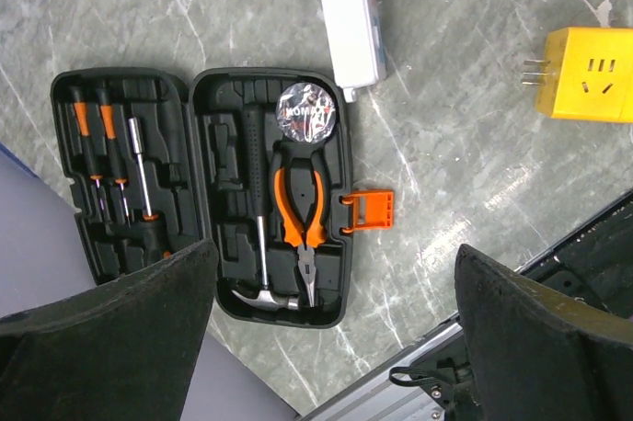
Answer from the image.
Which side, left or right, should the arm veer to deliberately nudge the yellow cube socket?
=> right
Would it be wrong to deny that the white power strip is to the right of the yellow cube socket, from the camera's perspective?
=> no
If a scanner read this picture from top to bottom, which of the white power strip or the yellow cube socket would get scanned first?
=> the white power strip
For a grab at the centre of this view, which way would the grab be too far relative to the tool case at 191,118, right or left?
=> right
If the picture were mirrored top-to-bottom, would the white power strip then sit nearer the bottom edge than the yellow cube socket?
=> yes
